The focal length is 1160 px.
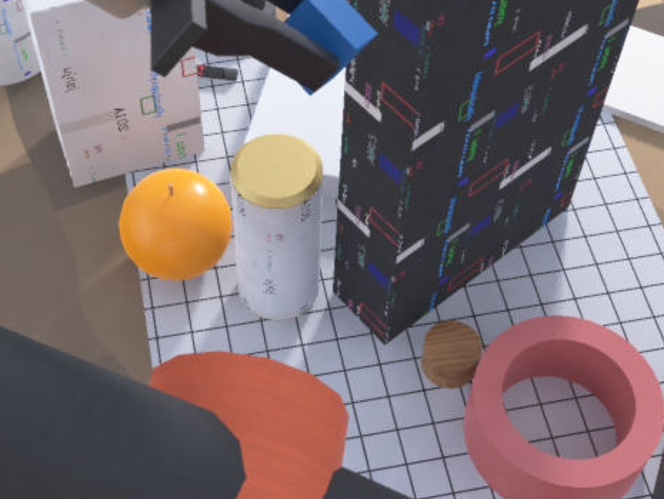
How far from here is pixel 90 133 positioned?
767 mm

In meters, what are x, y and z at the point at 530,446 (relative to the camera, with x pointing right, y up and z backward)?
(0.111, -0.110, -0.661)

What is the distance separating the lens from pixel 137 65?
731 mm

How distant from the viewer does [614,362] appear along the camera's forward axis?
0.692m

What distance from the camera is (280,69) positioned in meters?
0.400

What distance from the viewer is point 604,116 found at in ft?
2.809

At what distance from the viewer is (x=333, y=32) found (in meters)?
0.407

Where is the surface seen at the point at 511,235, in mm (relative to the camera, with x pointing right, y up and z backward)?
(117, 9, -768)

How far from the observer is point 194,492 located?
1.237 ft

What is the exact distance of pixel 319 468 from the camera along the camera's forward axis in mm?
418

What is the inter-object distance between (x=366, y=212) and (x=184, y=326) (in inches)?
6.41

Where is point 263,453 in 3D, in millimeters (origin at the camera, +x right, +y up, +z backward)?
(-24, -71, -404)

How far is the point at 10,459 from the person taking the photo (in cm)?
32.3
